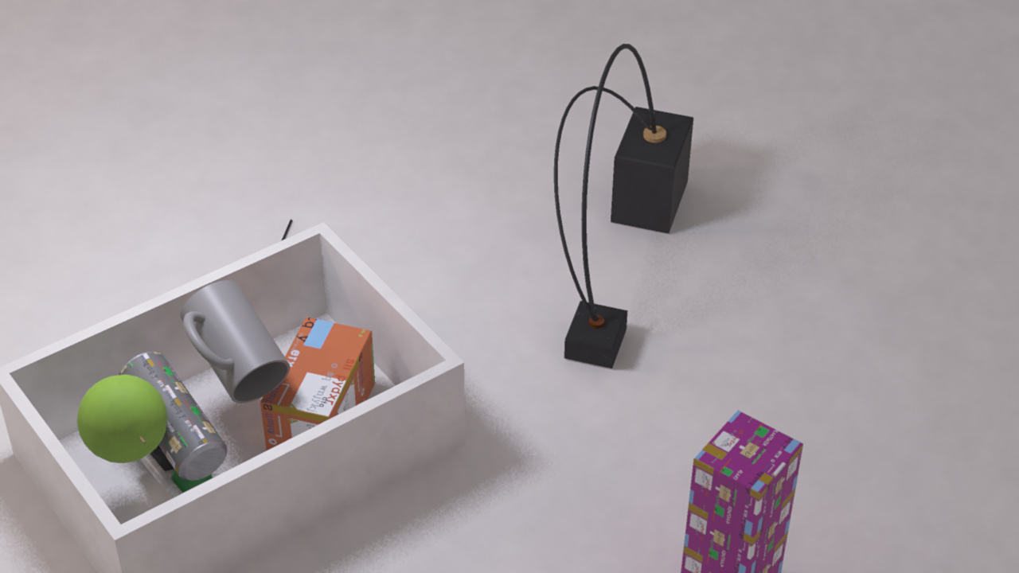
Q1. Quick one: depth of the mug at x=234, y=341?
A1. I'd estimate 5.7 feet.

Q2. I need to know which is nearer the camera, the can at x=184, y=419 or the spot at pixel x=50, y=169.
A2. Going with the can at x=184, y=419.

Q3. What distance is the spot at pixel x=163, y=513 from the camera at?
A3. Estimated at 5.3 feet.

Q4. How far away from the viewer does the spot at pixel x=603, y=196 sit?
A4. 7.0 feet from the camera.

Q5. Guess how far the spot at pixel x=620, y=173 is from the lens.
A5. Looks like 6.7 feet.

Q6. Range to the box at x=319, y=380?
A6. Maybe 5.9 feet.

